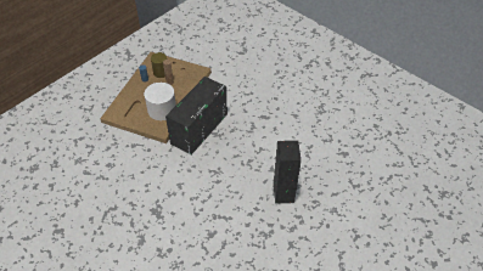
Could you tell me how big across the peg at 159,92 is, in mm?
43
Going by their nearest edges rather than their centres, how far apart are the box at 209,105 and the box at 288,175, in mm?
124
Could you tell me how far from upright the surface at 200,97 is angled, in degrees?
90
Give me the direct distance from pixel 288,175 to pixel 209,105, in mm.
161
